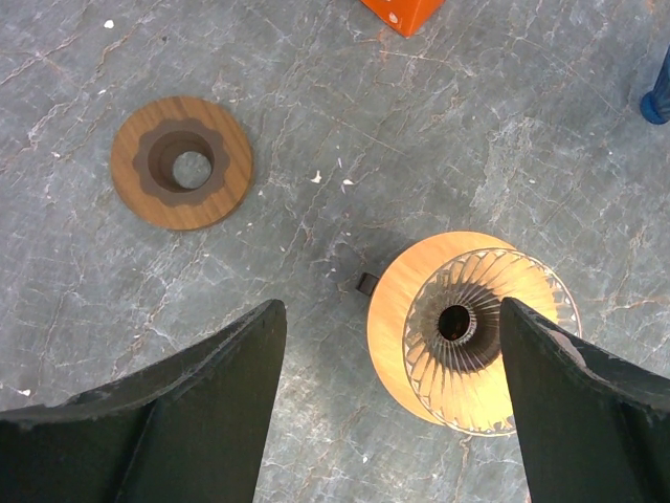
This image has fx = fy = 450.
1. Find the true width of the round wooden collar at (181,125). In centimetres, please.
~9.8 centimetres
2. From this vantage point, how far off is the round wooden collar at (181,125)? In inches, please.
~13.0 inches
